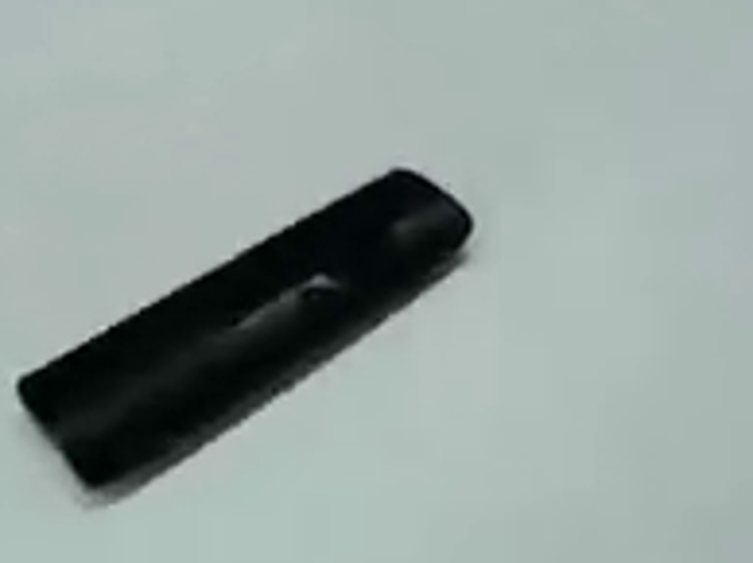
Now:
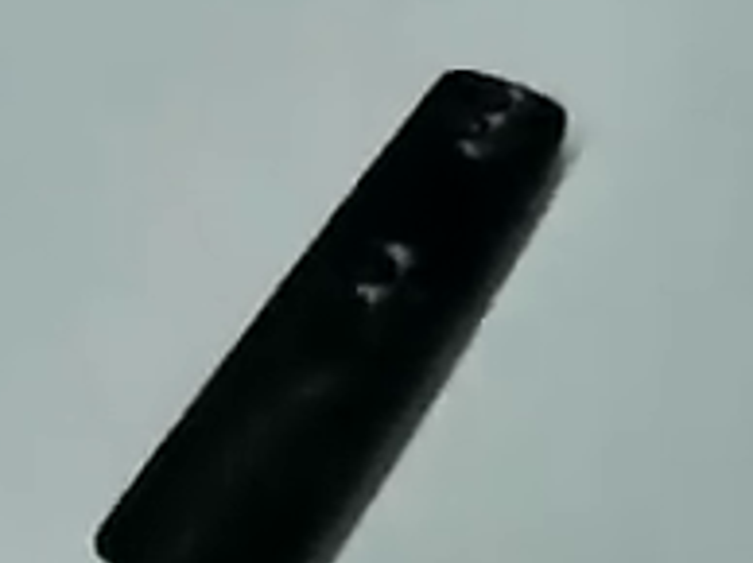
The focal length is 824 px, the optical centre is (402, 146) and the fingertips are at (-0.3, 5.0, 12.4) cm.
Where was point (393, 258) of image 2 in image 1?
[315, 282]
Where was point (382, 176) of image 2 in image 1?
[320, 222]
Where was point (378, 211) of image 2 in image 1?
[308, 244]
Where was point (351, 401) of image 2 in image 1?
[239, 360]
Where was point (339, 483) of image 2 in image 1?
[210, 410]
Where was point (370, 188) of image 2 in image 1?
[308, 227]
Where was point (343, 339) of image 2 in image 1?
[250, 317]
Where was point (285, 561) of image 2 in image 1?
[149, 444]
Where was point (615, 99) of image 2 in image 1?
[530, 230]
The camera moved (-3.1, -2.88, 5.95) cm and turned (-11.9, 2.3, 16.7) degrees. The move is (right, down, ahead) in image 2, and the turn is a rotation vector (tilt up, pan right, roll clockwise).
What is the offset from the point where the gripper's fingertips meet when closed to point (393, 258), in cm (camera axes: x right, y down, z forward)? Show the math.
In image 1: (315, 282)
Lens distortion: small
With the camera's turn undone = (315, 282) rotated by (11.9, -2.3, -16.7) degrees = (301, 136)
Parallax in y = 136 - 258 = -122 px
Pixels from centre = 136 - 146 = -10 px
Depth = (focal length * move down - pixels from centre * move ahead) / parallax = (824 * (-2.88) - (-10) * 5.95) / (-122) = (-2373.12 - (-59.5)) / (-122) = -2313.62 / (-122) = 19.0 cm
Right of the camera = (x - centre x) * depth / focal length = (393 - 402) * 19.0 / 824 = -0.2 cm
Down from the camera = (y - centre y) * depth / focal length = (258 - 146) * 19.0 / 824 = 2.6 cm
From the fingertips = (right, down, depth) - fingertips = (-0.2, 2.6, 19.0) - (-0.3, 5.0, 12.4) = (0.1, -2.4, 6.6) cm
Between the fingers? no
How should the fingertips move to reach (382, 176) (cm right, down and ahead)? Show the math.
In image 1: (320, 222)
Lens distortion: small
With the camera's turn undone = (320, 222) rotated by (11.9, -2.3, -16.7) degrees = (287, 78)
Parallax in y = 78 - 176 = -98 px
Pixels from centre = 78 - 146 = -68 px
Depth = (focal length * move down - pixels from centre * move ahead) / parallax = (824 * (-2.88) - (-68) * 5.95) / (-98) = (-2373.12 - (-404.6)) / (-98) = -1968.52 / (-98) = 20.1 cm
Right of the camera = (x - centre x) * depth / focal length = (382 - 402) * 20.1 / 824 = -0.5 cm
Down from the camera = (y - centre y) * depth / focal length = (176 - 146) * 20.1 / 824 = 0.7 cm
From the fingertips = (right, down, depth) - fingertips = (-0.5, 0.7, 20.1) - (-0.3, 5.0, 12.4) = (-0.2, -4.3, 7.7) cm
Between the fingers? no
